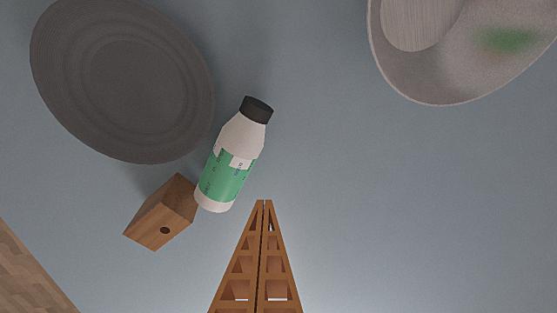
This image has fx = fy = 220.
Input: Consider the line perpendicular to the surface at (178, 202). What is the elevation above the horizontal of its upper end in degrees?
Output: 0
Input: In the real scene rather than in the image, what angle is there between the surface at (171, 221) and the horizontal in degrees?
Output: 0
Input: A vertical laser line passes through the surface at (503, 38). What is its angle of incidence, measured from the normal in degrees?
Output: 58
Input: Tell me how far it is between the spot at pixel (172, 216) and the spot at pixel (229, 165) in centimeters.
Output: 7.9
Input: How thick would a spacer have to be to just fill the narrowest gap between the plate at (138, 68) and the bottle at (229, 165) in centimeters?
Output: 1.0
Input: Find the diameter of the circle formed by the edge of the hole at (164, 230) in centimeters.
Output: 1.0
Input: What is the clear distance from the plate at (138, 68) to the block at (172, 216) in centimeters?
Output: 2.3
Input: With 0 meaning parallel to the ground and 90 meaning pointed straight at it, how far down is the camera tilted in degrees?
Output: 61
